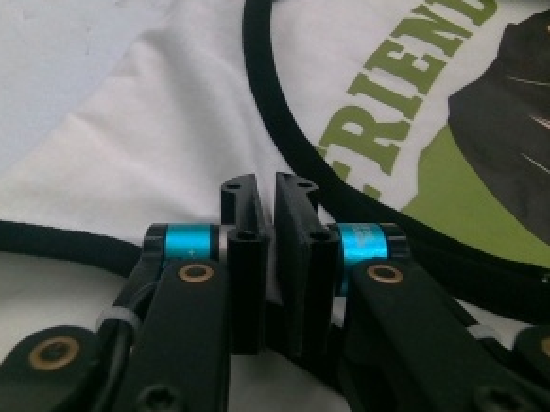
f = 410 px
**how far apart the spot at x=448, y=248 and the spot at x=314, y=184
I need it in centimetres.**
Straight-line distance, the spot at x=448, y=248 to the spot at x=314, y=184: 3.6 centimetres.

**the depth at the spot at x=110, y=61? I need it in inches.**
The spot at x=110, y=61 is at a depth of 5.9 inches.

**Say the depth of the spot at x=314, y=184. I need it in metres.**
The spot at x=314, y=184 is at a depth of 0.102 metres.

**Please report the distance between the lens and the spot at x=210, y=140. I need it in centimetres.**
The spot at x=210, y=140 is at a depth of 12.3 centimetres.

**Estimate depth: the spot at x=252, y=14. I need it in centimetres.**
The camera is separated from the spot at x=252, y=14 by 16.1 centimetres.

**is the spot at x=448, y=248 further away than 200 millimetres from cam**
No

